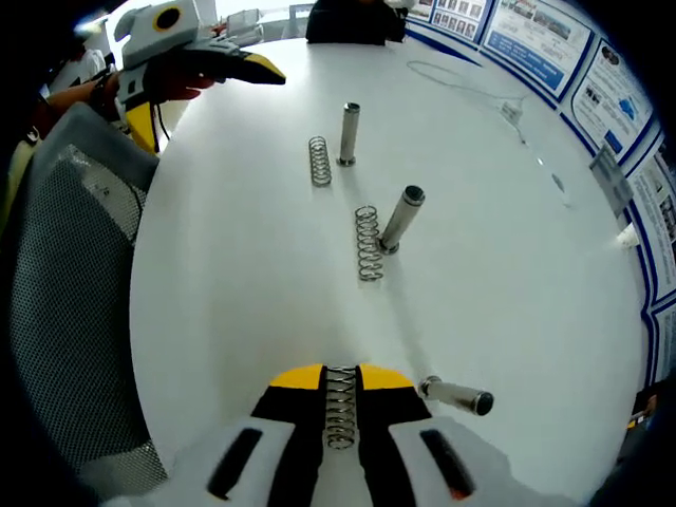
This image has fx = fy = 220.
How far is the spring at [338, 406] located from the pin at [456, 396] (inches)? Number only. 2.7
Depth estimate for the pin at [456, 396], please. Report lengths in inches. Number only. 3.3
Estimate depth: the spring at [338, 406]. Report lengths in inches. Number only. 4.4
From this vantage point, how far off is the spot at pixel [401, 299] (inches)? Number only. 5.5
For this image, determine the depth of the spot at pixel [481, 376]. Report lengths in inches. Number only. 4.8
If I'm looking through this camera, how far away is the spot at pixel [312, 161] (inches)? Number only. 7.1
